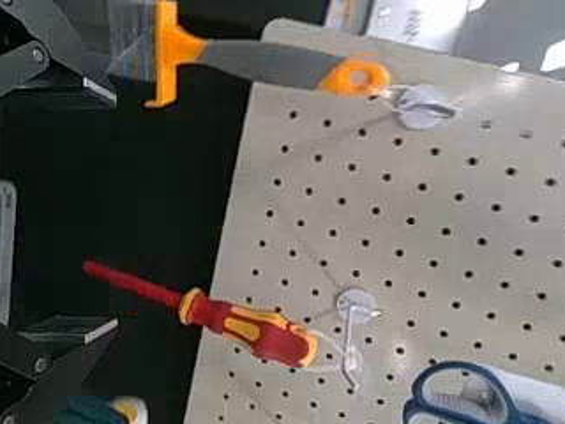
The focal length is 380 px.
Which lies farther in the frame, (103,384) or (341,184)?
(103,384)

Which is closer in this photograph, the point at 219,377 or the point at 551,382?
the point at 551,382

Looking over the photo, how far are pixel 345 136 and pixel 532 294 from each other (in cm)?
19.8

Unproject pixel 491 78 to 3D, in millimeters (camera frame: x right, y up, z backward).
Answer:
(153, 98, -278)

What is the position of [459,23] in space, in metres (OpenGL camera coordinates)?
(0.132, 0.140, -0.282)

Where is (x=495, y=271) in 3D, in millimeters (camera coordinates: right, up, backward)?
(173, -48, -306)

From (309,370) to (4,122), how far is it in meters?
0.394

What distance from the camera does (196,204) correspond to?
1.208 feet

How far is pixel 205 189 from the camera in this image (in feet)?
1.190

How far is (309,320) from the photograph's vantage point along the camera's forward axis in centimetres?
35.4

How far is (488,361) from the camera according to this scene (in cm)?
32.3

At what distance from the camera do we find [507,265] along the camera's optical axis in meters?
0.303

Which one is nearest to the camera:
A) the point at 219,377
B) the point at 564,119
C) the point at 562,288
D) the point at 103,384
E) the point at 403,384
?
the point at 564,119

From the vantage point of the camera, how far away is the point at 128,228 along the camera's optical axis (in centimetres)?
39.3

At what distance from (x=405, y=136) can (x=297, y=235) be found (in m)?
0.121

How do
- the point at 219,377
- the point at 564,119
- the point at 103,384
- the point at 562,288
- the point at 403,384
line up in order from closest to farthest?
the point at 564,119 < the point at 562,288 < the point at 403,384 < the point at 219,377 < the point at 103,384

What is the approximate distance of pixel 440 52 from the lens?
0.286 meters

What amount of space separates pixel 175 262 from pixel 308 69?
0.254 metres

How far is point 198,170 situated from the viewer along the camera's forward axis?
14.16 inches

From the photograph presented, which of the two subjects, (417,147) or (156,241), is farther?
(156,241)

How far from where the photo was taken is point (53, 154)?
1.281 ft

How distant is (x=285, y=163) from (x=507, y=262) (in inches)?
7.77

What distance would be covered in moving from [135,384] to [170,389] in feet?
0.146
